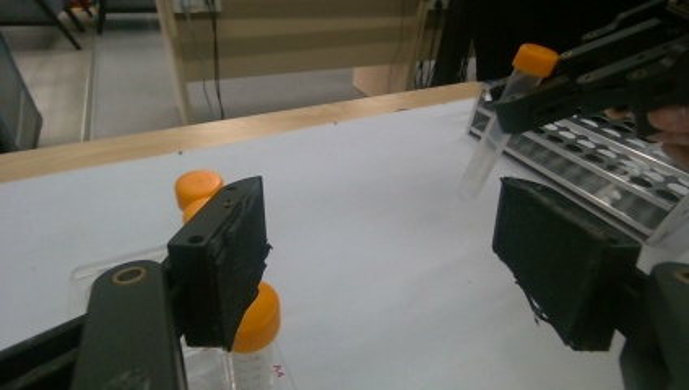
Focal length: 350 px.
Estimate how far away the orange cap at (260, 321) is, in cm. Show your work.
Physical size ≈ 1.9 cm
Edge pixels: (248, 351), (274, 292)
Apparent size = √((274 - 248)² + (351 - 292)²) = 64 px
Depth = focal length · physical size / apparent size = 350 · 1.9 / 64 = 10.4 cm
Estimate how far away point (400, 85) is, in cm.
191.1
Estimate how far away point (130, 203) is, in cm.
32.1
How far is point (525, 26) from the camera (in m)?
1.237
